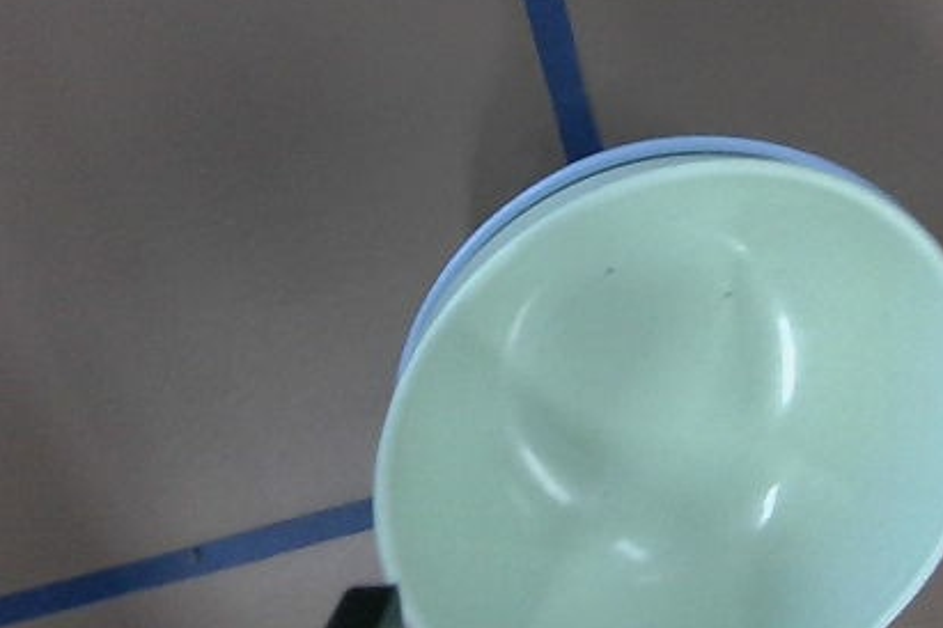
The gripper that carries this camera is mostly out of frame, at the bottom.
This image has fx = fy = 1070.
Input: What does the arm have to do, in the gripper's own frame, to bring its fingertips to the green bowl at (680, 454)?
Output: 0.003 metres right, 0.021 metres down, 0.133 metres forward
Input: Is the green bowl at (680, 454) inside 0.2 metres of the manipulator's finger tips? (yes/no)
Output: yes
